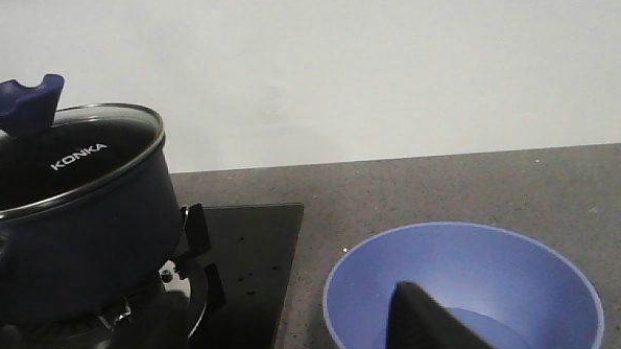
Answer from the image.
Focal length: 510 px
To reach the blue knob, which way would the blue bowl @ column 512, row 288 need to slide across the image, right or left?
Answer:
left
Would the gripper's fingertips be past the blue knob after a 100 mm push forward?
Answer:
no
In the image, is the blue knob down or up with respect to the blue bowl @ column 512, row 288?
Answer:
up
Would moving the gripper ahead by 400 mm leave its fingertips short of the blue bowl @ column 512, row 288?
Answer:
no
